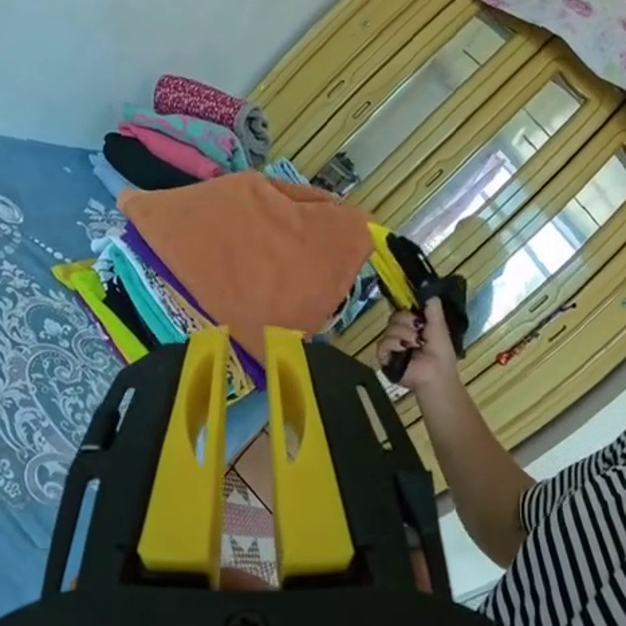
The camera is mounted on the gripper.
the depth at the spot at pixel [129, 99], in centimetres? Approximately 133.7 centimetres
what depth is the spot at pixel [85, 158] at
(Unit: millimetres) Approximately 1253 millimetres
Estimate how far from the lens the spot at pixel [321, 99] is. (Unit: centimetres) Approximately 181.3 centimetres
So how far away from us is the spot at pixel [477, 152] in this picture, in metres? Approximately 1.718 metres
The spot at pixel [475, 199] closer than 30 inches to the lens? No
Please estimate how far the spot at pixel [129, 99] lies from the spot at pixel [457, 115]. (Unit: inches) Approximately 59.8 inches
